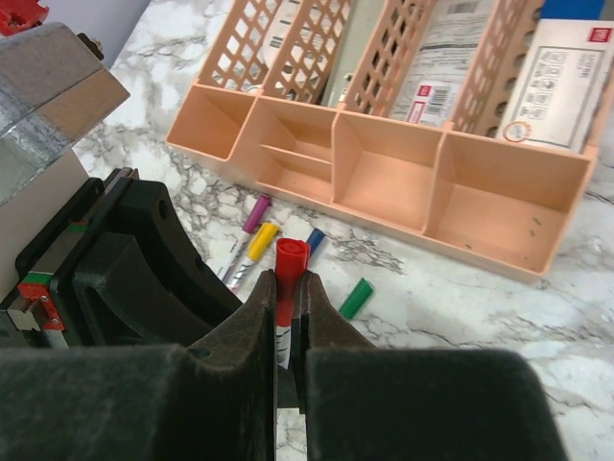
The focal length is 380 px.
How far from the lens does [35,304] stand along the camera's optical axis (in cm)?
10.5

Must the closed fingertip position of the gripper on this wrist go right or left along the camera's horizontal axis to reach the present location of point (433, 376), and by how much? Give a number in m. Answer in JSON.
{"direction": "right", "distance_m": 0.018}

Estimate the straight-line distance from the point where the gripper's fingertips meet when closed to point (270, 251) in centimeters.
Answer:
23.1

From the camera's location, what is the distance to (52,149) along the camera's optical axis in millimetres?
76

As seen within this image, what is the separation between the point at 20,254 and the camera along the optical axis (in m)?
0.110

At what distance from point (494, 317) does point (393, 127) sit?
16.0 cm

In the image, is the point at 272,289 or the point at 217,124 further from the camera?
the point at 217,124

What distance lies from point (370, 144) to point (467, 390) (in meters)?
0.297

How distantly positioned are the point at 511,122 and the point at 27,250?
296 millimetres

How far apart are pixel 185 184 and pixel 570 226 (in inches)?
15.20

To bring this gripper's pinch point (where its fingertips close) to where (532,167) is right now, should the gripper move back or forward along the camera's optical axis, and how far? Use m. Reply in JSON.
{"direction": "forward", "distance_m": 0.088}

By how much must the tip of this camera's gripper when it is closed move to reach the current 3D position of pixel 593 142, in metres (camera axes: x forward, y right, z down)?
(0.059, 0.165, -0.068)

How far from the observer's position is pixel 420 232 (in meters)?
0.280

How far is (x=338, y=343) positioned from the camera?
0.259 ft

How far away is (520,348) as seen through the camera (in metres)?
0.270

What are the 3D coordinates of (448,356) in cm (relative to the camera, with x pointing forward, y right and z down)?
(3.4, 1.3, 1.1)

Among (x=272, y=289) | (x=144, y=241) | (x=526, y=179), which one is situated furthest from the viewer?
(x=526, y=179)

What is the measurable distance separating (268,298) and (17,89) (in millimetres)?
75

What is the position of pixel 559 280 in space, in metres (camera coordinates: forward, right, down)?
(0.271, 0.182, 0.035)

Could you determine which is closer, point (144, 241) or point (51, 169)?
point (51, 169)

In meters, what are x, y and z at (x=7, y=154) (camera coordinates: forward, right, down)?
(0.074, -0.060, -0.015)

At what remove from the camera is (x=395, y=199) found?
31.1 centimetres

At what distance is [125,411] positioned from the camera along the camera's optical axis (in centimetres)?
3.1

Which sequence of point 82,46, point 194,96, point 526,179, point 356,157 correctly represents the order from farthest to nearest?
point 194,96 → point 356,157 → point 526,179 → point 82,46

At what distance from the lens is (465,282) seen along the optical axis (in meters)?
0.296

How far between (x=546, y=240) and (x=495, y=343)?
0.280 feet

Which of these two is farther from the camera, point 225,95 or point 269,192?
point 269,192
